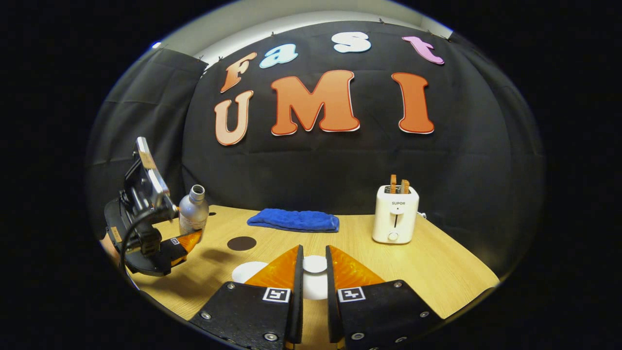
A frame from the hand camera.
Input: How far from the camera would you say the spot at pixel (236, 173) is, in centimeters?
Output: 72.9 cm.
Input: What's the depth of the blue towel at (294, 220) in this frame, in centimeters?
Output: 56.4 cm.
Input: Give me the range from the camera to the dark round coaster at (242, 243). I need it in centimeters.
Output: 42.4 cm.
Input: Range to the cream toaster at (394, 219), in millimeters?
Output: 347 mm.
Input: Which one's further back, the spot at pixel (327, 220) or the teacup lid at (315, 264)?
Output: The spot at pixel (327, 220).
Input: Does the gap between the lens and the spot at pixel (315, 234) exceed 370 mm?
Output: Yes.
